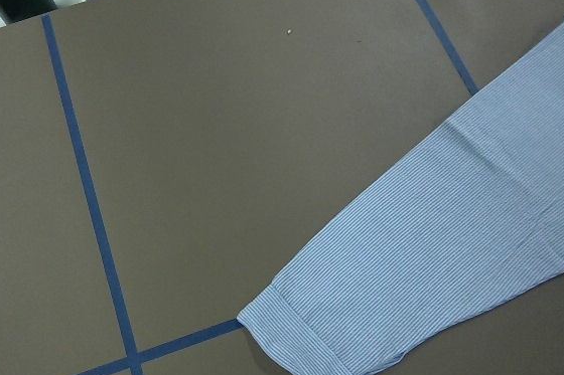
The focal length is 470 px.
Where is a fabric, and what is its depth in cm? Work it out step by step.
Pixel: (462, 227)
Opposite edges: (398, 162), (514, 297)
Apparent span = sqrt((514 - 398)^2 + (297 - 162)^2) = 178 px
True span: about 16.1 cm
Distance = focal length * true span / apparent span = 470 * 16.1 / 178 = 42.5 cm
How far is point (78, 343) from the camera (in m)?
0.42
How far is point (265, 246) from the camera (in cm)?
44.0
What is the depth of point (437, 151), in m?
0.46
